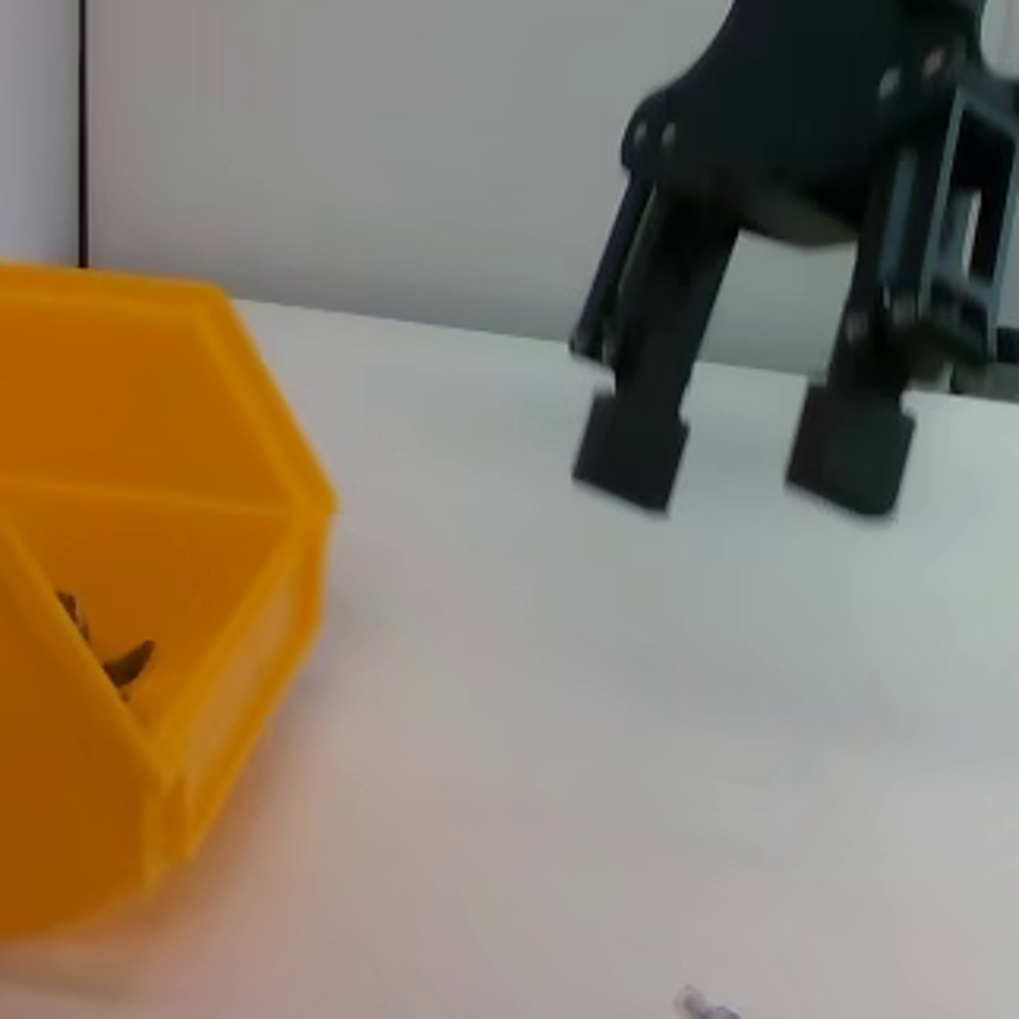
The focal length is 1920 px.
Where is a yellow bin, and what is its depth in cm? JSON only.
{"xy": [33, 468], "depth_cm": 52.7}
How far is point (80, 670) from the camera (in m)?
0.40
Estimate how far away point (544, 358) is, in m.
0.81
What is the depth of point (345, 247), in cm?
86.1
